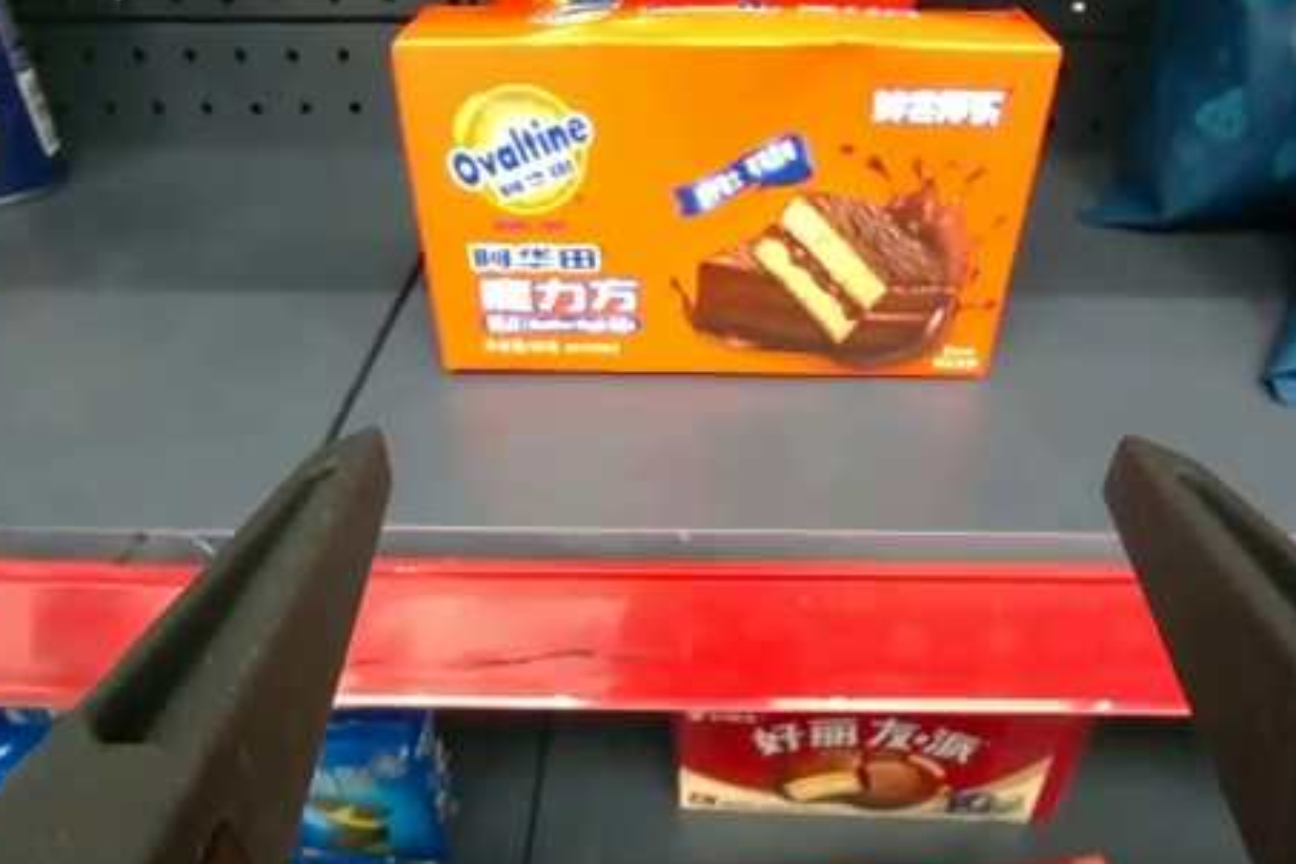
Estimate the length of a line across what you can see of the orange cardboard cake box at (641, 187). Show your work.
True size: about 18.8 cm
Edges: (414, 185), (1029, 193)
Apparent size = sqrt((1029 - 414)^2 + (193 - 185)^2) = 615 px
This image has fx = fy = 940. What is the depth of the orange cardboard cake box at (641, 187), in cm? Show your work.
Depth = focal length * true size / apparent size = 940 * 18.8 / 615 = 28.7 cm
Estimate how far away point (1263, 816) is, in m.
0.09
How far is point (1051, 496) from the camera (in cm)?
27.3
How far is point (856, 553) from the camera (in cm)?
26.0
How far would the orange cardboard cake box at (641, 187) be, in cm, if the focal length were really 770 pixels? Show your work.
Depth = focal length * true size / apparent size = 770 * 18.8 / 615 = 23.5 cm
